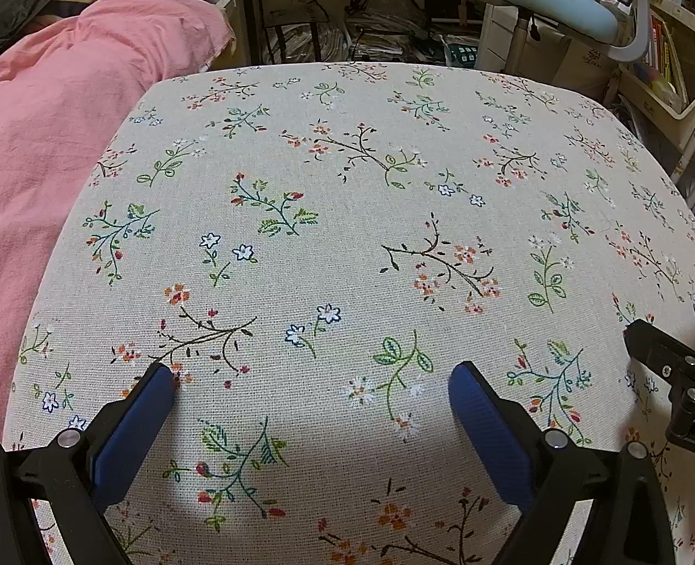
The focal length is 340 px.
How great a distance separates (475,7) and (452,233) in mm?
1557

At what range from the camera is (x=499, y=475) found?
0.073 m

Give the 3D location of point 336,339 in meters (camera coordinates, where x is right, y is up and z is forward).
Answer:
(-0.004, -0.021, 0.124)

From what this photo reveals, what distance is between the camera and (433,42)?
112.8 centimetres

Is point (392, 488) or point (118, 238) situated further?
point (118, 238)

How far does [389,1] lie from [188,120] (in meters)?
1.424

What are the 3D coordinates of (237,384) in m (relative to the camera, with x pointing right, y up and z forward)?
(-0.038, -0.036, 0.111)

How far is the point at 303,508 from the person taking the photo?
0.296 feet

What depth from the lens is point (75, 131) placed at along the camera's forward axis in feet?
0.579

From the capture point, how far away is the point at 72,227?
0.458 ft

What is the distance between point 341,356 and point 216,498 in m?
0.067

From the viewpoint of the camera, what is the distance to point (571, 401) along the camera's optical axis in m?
0.113

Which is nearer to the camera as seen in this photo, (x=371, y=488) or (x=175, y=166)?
(x=371, y=488)

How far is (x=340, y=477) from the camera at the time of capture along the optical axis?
9.7cm

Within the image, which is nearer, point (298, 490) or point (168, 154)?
point (298, 490)

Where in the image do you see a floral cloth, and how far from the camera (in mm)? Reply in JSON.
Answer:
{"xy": [368, 221], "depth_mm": 156}

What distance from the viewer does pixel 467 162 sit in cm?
18.9

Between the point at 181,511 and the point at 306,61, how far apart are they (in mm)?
1382
